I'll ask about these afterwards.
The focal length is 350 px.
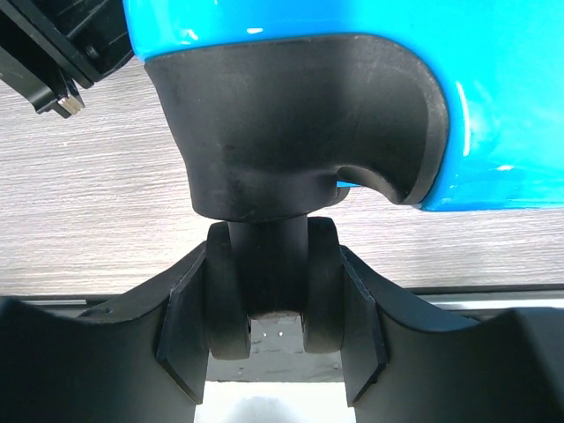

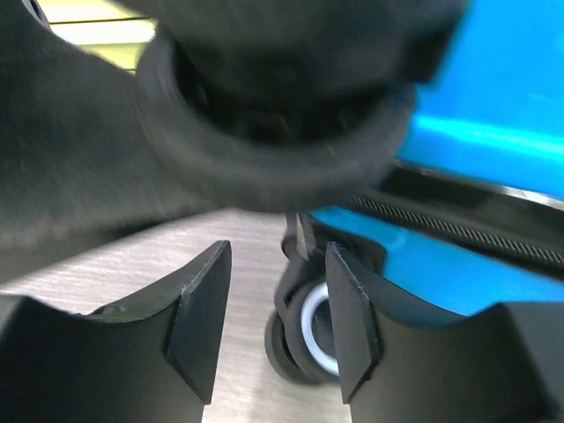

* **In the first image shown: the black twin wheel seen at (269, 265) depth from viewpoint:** 4.3 inches
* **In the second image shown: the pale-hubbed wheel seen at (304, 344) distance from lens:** 6.9 inches
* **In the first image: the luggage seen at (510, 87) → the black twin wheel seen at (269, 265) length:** 3.0 inches
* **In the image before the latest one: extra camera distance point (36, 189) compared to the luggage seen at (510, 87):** 11.7 inches
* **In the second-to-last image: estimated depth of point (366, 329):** 3.5 inches
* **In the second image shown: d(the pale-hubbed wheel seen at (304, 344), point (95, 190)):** 5.5 inches
